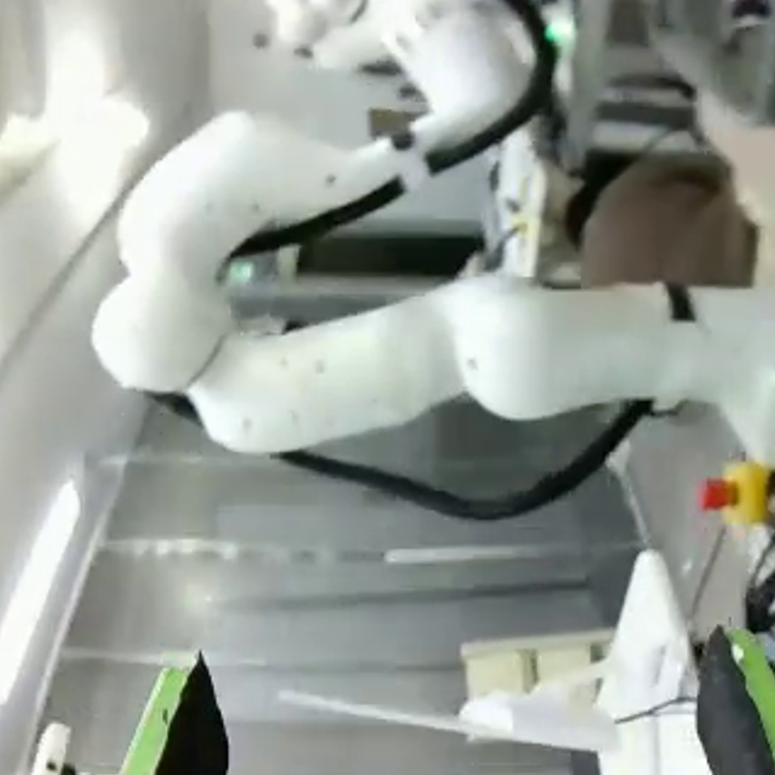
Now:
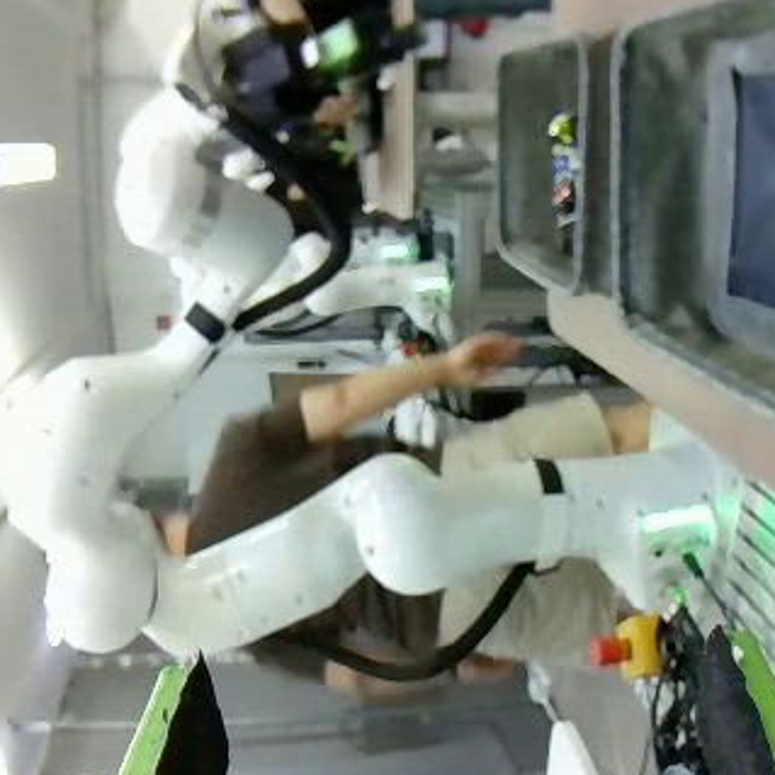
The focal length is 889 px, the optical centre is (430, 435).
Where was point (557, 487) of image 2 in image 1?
[687, 313]
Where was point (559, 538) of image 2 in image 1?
[684, 376]
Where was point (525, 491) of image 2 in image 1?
[653, 317]
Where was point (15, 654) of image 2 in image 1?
[94, 385]
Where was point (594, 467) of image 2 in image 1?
[733, 302]
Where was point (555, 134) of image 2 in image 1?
out of view
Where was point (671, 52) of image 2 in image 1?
out of view
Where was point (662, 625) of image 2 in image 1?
out of view
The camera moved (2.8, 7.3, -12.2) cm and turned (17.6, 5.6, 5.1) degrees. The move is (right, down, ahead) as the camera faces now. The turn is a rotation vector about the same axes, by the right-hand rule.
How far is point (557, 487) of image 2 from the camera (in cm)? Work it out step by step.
Same point in image 1: (687, 313)
Lens distortion: too large to triangulate
Depth by eye ≈ 93.8 cm
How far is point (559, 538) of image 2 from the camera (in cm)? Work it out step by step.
Same point in image 1: (684, 376)
Lens distortion: small
With the camera's turn undone = (684, 376) rotated by (-17.6, -5.6, -5.1) degrees = (603, 633)
Disparity in y = 633 − 538 = 95 px
Pixels from centre = 633 − 435 = 198 px
Depth = (focal length × move down − pixels from centre × move ahead) ÷ disparity = (889 × 7.3 − 198 × (-12.2)) ÷ 95 = (6489.7 − (-2415.6)) ÷ 95 = 8905.3 ÷ 95 = 93.7 cm
